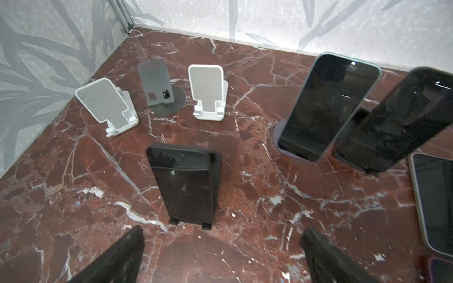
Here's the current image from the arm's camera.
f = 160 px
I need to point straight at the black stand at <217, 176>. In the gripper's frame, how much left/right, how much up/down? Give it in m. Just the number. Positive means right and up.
(-0.002, -0.098)

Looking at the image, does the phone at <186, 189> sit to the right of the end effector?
nope

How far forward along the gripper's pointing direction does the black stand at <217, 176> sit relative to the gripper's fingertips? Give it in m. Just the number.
0.176

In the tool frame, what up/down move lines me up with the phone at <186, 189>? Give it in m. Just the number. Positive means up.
-0.052

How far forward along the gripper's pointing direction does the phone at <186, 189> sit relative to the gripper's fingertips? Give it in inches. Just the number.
3.7

